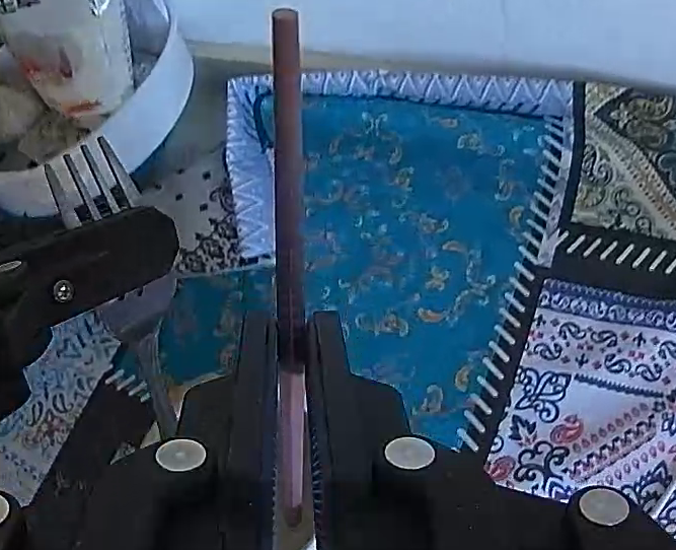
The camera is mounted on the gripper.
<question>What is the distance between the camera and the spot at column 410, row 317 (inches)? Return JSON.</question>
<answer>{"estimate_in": 13.7}</answer>
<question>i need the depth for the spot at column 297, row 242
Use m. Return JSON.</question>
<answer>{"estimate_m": 0.127}</answer>
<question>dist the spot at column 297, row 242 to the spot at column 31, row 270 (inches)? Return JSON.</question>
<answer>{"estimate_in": 2.2}</answer>
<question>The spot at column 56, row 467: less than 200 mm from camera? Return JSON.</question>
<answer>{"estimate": false}</answer>
